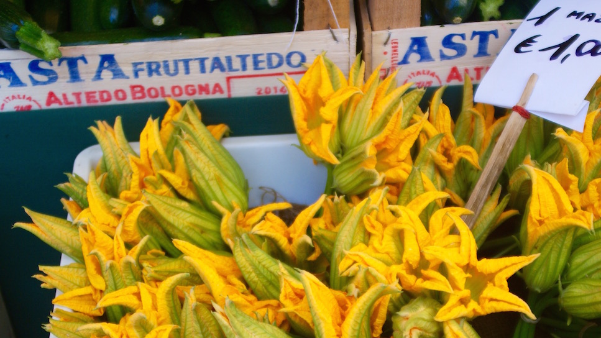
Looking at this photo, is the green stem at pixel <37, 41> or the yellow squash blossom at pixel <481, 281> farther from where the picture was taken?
green stem
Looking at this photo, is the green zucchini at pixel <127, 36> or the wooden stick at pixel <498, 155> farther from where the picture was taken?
green zucchini
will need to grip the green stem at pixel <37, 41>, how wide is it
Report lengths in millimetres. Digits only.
26
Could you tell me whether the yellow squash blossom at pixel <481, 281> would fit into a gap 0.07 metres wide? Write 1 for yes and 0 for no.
0
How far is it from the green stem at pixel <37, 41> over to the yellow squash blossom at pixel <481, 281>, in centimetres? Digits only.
50.1
